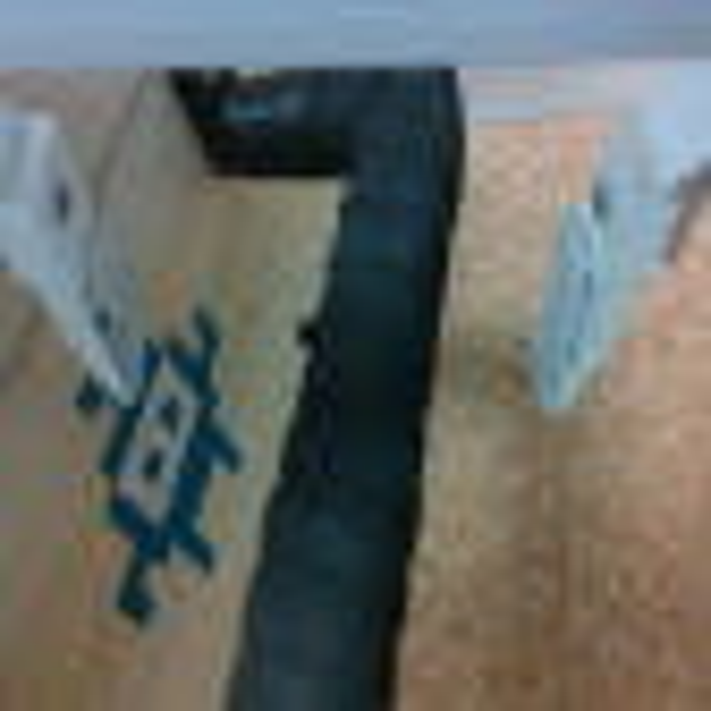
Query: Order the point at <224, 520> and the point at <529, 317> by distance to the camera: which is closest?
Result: point at <224, 520>
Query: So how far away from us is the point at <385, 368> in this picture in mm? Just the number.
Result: 188
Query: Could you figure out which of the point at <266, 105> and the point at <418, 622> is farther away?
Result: point at <418, 622>
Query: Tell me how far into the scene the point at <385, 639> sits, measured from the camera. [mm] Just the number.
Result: 163
